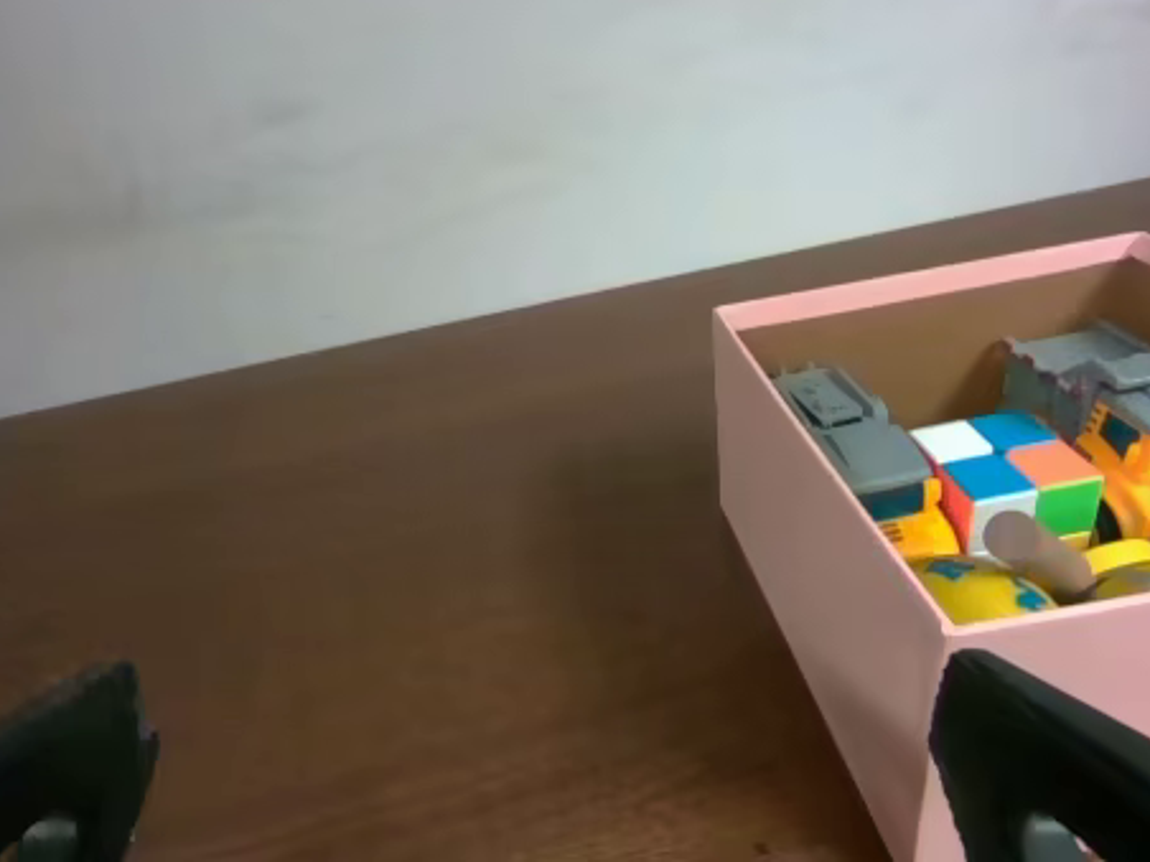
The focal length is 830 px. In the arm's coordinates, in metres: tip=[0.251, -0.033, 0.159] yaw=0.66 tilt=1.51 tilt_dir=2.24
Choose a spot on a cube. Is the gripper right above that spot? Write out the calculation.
Cube: at (1011, 471)
Going straight down, the gripper lands: below the picture
Offset right in the picture: about 0.157 m
Offset up in the picture: about 0.189 m
Picture right, in the arm's axes = (cos(yaw), sin(yaw)) = (cos(0.66), sin(0.66)) = (0.790, 0.613)
Picture up, in the arm's axes = (-sin(yaw), cos(yaw)) = (-0.613, 0.790)
Move = offset right * picture right + offset up * picture up = 0.157 * (0.790, 0.613) + 0.189 * (-0.613, 0.790) = (0.008, 0.246) m
New position = tip + move = (0.251, -0.033) + (0.008, 0.246) = (0.259, 0.213) m
Distance to move = sqrt(0.008^2 + 0.246^2) = 0.246 m
Lined up (within 0.02 m)? 0.246 >= 0.02, so no
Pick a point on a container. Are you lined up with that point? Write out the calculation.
Container: at (815, 558)
Going straight down, the gripper lands: below the picture
Offset right in the picture: about 0.070 m
Offset up in the picture: about 0.138 m
Picture right, in the arm's axes = (cos(yaw), sin(yaw)) = (cos(0.66), sin(0.66)) = (0.790, 0.613)
Picture up, in the arm's axes = (-sin(yaw), cos(yaw)) = (-0.613, 0.790)
Move = offset right * picture right + offset up * picture up = 0.070 * (0.790, 0.613) + 0.138 * (-0.613, 0.790) = (-0.029, 0.152) m
New position = tip + move = (0.251, -0.033) + (-0.029, 0.152) = (0.222, 0.119) m
Distance to move = sqrt((-0.029)^2 + 0.152^2) = 0.155 m
Lined up (within 0.02 m)? 0.155 >= 0.02, so no
